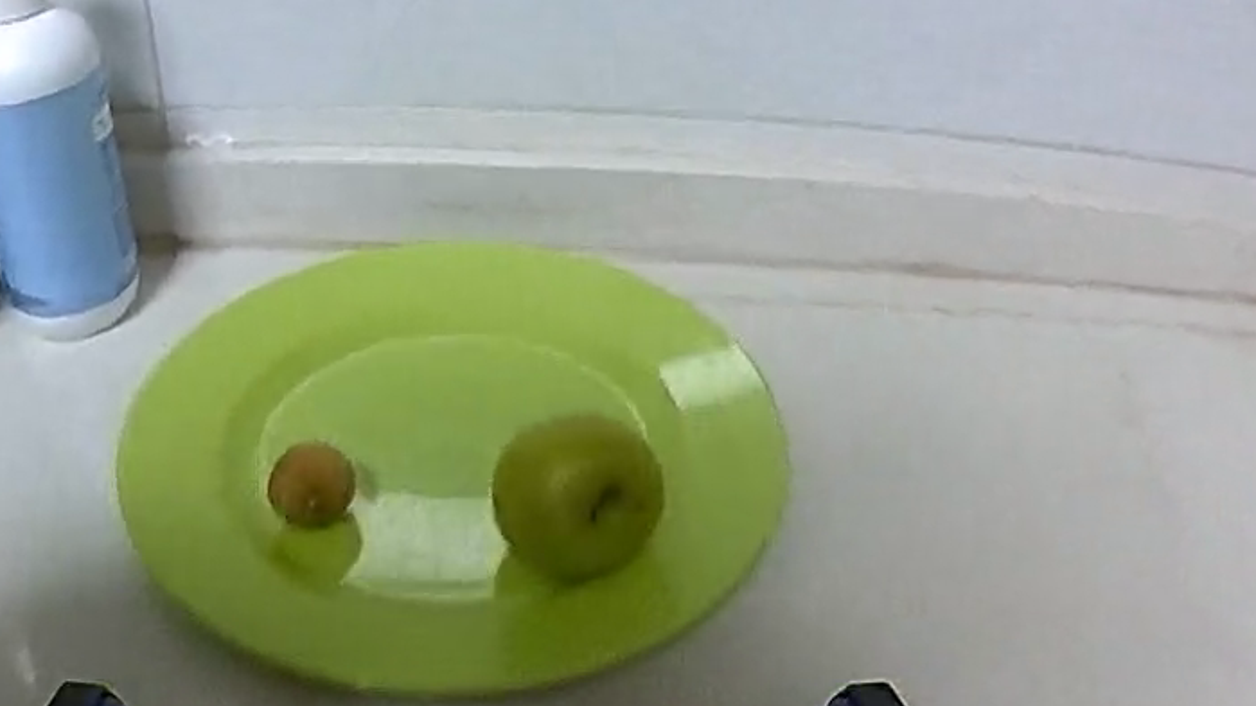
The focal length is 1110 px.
Out of the white-and-blue pump bottle and the white kitchen counter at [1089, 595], closest to the camera is the white kitchen counter.
The small brown fruit at [309, 489] and the green apple at [581, 496] sit about 3.4 inches from each other.
The estimated depth of the green plate from the camera is 15.2 inches.
